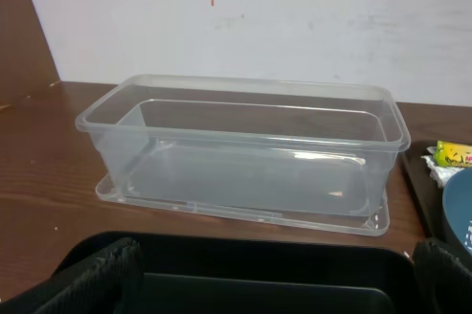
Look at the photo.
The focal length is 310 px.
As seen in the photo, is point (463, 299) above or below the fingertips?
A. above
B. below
B
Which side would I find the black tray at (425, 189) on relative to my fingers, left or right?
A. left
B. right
B
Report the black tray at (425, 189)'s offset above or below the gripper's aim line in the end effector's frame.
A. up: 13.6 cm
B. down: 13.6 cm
B
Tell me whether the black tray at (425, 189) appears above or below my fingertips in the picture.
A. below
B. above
B
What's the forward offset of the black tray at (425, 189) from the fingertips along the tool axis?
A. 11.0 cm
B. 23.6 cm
B
